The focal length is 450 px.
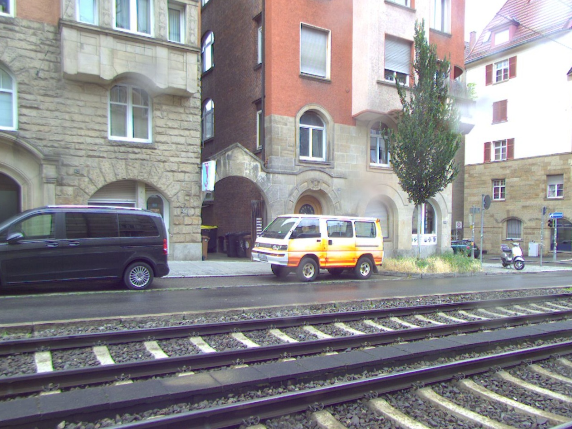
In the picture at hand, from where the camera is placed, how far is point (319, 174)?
19164 mm

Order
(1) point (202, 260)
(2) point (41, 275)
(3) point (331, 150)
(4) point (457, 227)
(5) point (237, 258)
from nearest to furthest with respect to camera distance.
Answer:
1. (2) point (41, 275)
2. (1) point (202, 260)
3. (5) point (237, 258)
4. (3) point (331, 150)
5. (4) point (457, 227)

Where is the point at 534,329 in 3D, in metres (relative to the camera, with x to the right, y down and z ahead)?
(3.85, 1.71, 6.89)

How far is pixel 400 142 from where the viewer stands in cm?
1664

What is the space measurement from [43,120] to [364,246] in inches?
419

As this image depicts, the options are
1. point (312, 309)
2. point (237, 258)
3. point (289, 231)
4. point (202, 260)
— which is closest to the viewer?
point (312, 309)

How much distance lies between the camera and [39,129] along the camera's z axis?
539 inches

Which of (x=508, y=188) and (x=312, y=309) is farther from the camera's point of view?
(x=508, y=188)

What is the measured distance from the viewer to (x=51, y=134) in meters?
13.8

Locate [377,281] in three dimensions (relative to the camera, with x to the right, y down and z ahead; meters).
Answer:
(2.96, 2.09, 14.43)

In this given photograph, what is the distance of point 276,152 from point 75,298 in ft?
34.3

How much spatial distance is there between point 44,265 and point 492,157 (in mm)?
38101

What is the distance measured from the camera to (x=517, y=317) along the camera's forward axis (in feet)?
26.7

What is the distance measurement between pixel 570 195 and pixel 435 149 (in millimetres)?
22720

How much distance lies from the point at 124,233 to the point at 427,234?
16953 millimetres

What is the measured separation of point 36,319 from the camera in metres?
9.36

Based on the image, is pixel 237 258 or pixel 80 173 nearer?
pixel 80 173

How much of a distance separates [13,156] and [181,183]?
17.0 feet

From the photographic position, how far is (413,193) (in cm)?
1737

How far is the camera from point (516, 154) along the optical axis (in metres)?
37.4

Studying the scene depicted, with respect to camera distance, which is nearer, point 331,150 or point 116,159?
point 116,159

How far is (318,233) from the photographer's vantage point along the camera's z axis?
13478 millimetres

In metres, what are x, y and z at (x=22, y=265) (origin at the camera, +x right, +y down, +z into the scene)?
(-5.59, 1.04, 9.39)
